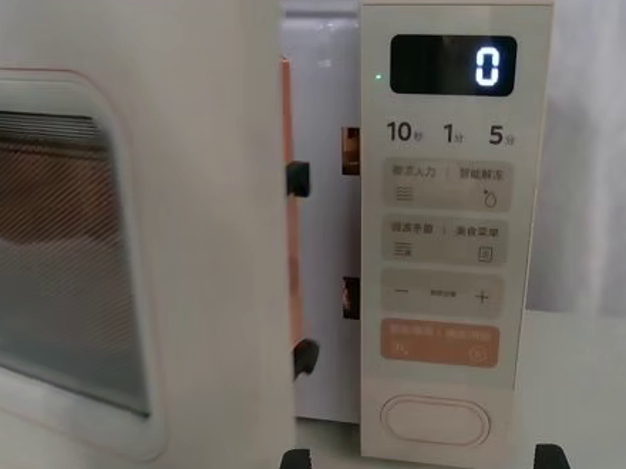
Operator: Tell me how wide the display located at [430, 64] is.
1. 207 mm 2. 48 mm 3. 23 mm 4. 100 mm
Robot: 3
